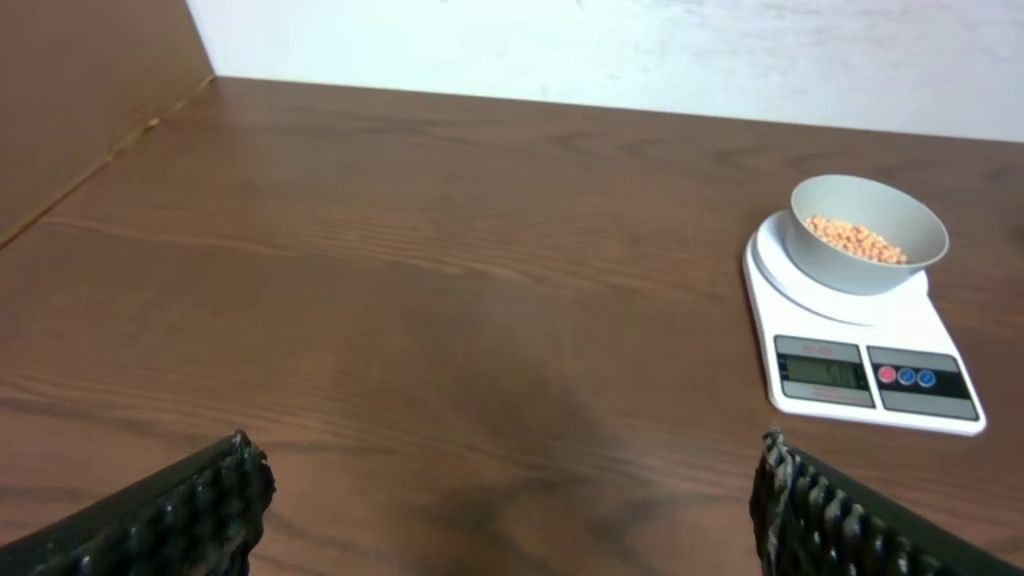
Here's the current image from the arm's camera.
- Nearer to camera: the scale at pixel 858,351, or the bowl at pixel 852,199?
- The scale.
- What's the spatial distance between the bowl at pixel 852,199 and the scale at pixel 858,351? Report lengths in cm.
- Approximately 15.0 cm.
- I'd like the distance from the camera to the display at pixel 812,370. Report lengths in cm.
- Approximately 40.0 cm.
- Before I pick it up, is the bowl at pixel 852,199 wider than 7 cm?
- Yes.
